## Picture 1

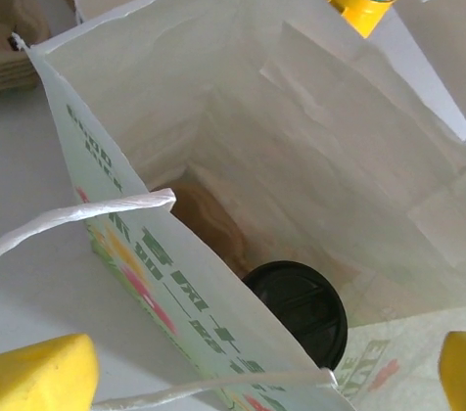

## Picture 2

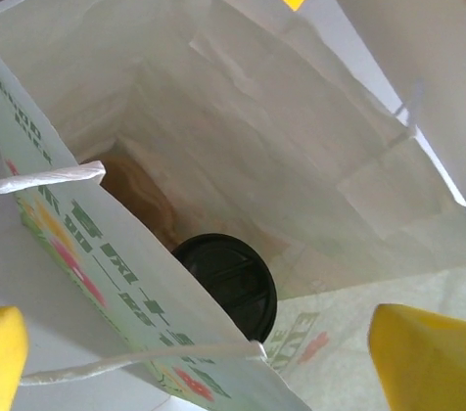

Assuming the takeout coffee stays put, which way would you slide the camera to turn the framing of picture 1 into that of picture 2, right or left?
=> right
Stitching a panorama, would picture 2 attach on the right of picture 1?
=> yes
